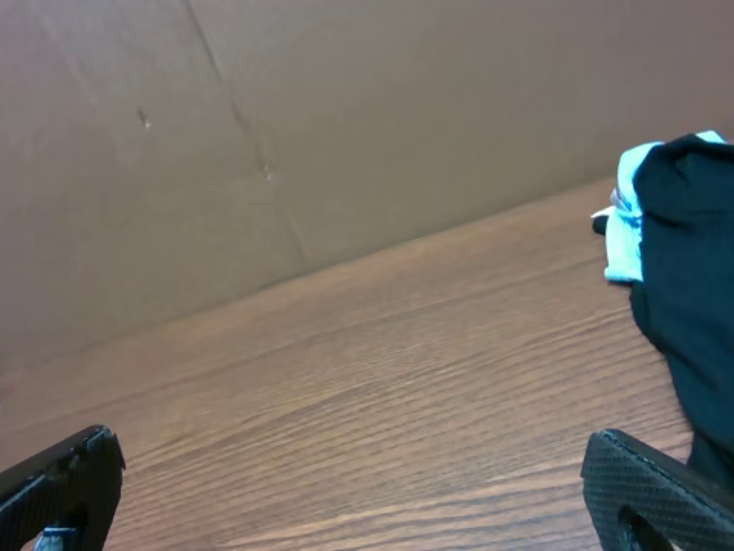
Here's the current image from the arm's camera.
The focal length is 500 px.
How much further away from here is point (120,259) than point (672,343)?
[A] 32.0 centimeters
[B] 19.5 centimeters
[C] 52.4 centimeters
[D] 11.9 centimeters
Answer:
A
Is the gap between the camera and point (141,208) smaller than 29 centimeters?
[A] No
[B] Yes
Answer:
A
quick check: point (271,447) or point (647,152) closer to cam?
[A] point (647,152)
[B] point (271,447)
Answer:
B
